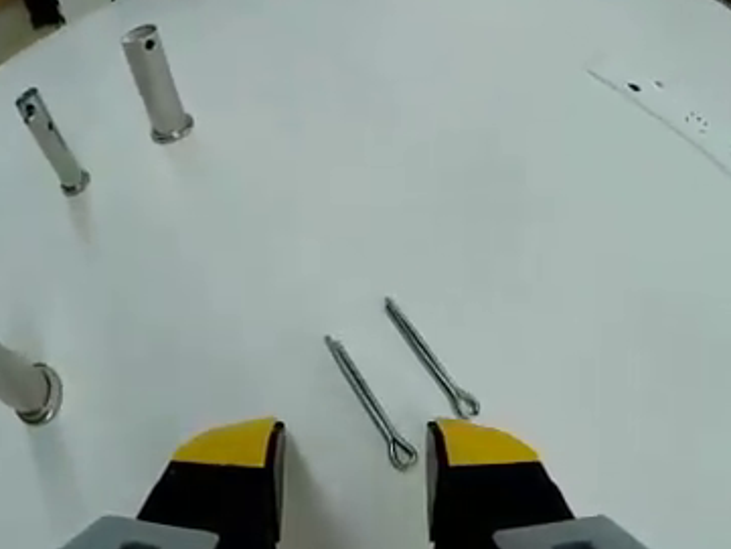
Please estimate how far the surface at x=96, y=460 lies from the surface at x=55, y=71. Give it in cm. That's roughly 34.0 centimetres.
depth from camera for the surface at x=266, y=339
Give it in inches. Close to 5.9 inches.
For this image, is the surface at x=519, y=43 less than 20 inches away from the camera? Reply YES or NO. YES.
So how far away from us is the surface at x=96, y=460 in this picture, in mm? About 121 millimetres from the camera.
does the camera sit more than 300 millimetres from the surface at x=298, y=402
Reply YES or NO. NO.
